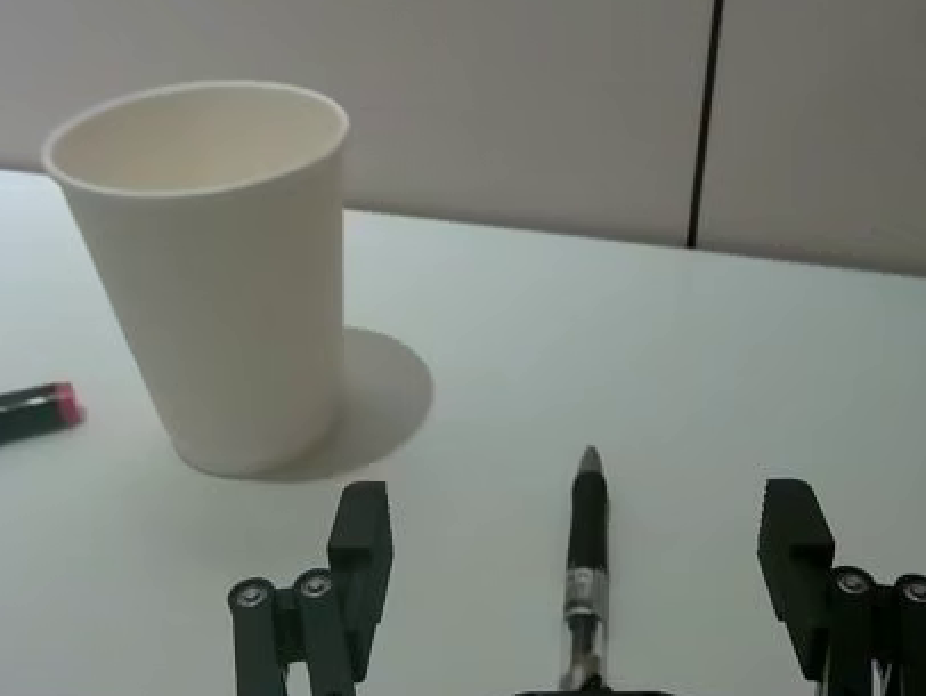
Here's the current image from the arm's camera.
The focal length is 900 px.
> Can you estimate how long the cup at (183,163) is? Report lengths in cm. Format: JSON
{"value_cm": 12.8}
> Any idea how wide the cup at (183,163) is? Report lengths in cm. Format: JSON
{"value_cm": 7.4}
